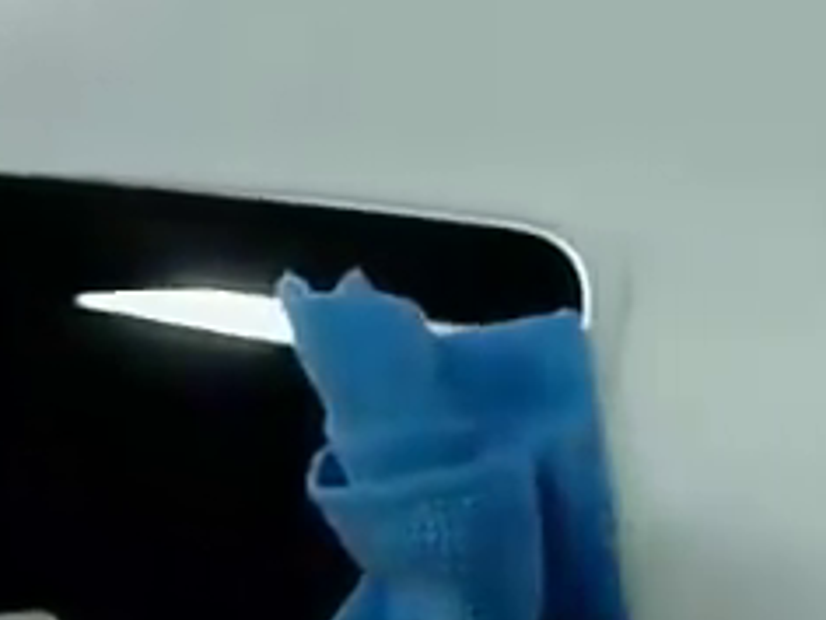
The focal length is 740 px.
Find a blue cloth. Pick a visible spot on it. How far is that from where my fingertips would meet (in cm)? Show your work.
Where the fingertips would meet: at (524, 610), depth ≈ 12.8 cm
Blue cloth: at (460, 474), depth ≈ 9.7 cm
Forward = object depth − fingertip depth = 9.7 − 12.8 = -3.1 cm
Right of the fingertips ≈ -1.2 cm
Down from the fingertips ≈ -3.3 cm
Distance = √(forward² + right² + down²) = √((-3.1)² + (-1.2)² + (-3.3)²) = 4.7 cm
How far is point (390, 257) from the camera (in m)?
0.157
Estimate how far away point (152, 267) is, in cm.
17.6
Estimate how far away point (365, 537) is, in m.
0.103
